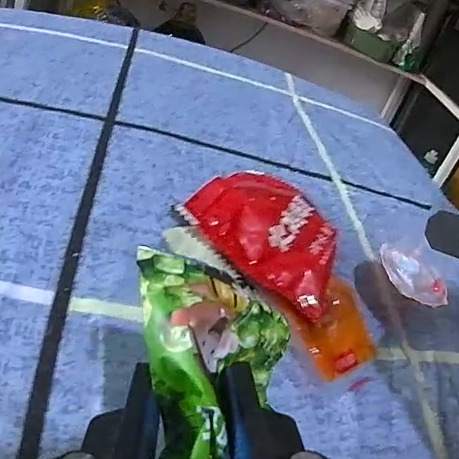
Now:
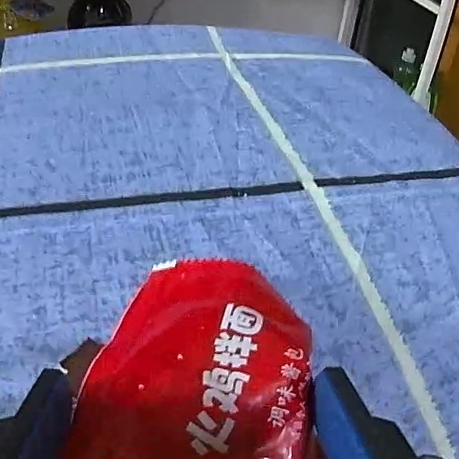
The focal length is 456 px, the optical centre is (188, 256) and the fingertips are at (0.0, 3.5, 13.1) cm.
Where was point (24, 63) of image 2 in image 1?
[152, 50]
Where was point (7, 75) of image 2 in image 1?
[141, 53]
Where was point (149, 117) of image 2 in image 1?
[241, 112]
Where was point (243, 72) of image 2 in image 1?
[305, 109]
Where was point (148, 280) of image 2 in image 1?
[244, 174]
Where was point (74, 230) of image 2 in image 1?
[192, 151]
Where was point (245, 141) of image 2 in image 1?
[300, 146]
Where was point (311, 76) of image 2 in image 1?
[352, 127]
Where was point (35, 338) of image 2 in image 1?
[166, 191]
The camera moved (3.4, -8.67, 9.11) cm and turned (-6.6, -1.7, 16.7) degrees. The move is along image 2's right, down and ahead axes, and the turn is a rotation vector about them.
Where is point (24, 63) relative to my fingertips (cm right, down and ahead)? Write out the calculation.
In image 1: (152, 50)
Lens distortion: too large to triangulate
Depth ~ 29.2 cm
Right of the camera ~ -11.9 cm
Down from the camera ~ -14.0 cm
Offset = (right, down, depth) - fingertips = (-11.9, -14.0, 29.2) - (0.0, 3.5, 13.1) = (-11.9, -17.5, 16.1) cm
Would the fingertips close on that exact spot? no
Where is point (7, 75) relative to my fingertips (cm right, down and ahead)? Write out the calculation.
In image 1: (141, 53)
Lens distortion: too large to triangulate
Depth ~ 28.0 cm
Right of the camera ~ -12.6 cm
Down from the camera ~ -12.6 cm
Offset = (right, down, depth) - fingertips = (-12.6, -12.6, 28.0) - (0.0, 3.5, 13.1) = (-12.6, -16.1, 14.9) cm
Would the fingertips close on that exact spot? no
